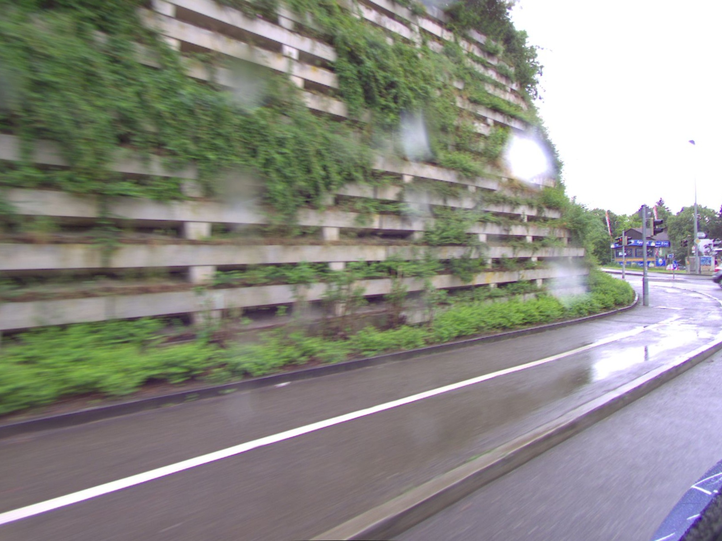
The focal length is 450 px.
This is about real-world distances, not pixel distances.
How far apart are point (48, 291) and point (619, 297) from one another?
14.8m

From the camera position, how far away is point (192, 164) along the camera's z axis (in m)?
6.21

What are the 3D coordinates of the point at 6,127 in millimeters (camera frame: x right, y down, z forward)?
(-3909, -1522, 4807)

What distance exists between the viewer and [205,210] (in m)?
6.17

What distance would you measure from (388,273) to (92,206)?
4.93 meters

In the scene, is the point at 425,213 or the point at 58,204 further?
the point at 425,213

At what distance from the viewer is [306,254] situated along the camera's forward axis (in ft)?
23.7

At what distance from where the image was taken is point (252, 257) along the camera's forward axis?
6454mm

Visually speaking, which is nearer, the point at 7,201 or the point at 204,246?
the point at 7,201

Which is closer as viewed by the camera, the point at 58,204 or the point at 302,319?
the point at 58,204

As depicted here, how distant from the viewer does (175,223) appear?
609cm

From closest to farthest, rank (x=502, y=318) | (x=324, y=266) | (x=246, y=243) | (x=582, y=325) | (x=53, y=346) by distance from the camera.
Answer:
(x=53, y=346), (x=246, y=243), (x=324, y=266), (x=502, y=318), (x=582, y=325)

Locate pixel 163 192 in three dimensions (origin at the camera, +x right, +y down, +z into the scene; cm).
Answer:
(-260, -99, 580)

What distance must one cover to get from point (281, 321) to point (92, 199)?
294cm

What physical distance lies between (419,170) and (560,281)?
237 inches

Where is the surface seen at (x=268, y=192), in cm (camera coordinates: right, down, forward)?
(-141, -114, 678)

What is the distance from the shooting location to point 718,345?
802 centimetres

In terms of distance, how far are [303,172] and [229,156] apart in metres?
1.35

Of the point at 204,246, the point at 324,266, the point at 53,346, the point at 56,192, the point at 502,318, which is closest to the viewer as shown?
the point at 53,346

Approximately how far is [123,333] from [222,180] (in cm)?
243

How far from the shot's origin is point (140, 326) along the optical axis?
5.30 metres

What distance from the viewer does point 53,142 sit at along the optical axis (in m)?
5.06

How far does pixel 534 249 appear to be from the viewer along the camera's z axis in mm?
12382
